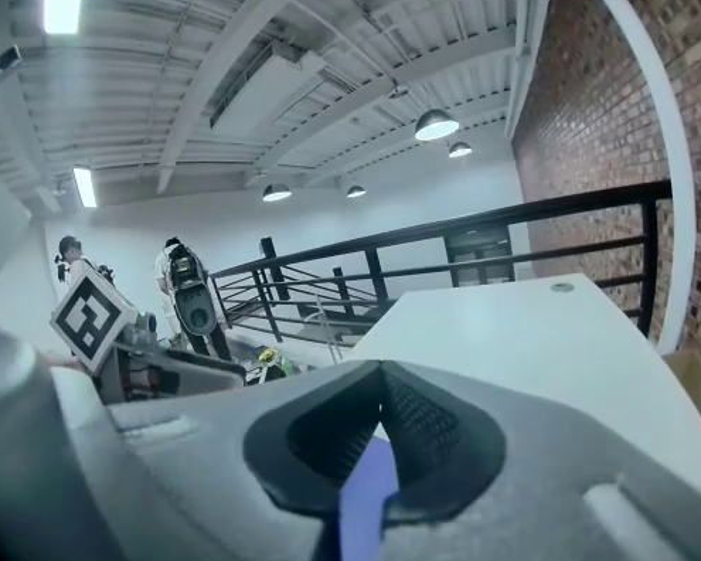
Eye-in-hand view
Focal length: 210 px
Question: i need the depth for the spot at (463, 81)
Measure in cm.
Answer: The camera is 225.6 centimetres from the spot at (463, 81).

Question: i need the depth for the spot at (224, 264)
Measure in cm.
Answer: The camera is 433.8 centimetres from the spot at (224, 264).

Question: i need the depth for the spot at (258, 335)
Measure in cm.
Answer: The camera is 265.1 centimetres from the spot at (258, 335).

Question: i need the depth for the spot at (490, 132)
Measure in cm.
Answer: The camera is 401.9 centimetres from the spot at (490, 132).

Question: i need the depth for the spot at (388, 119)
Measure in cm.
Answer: The camera is 343.4 centimetres from the spot at (388, 119).

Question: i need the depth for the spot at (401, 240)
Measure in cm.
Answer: The camera is 108.0 centimetres from the spot at (401, 240).

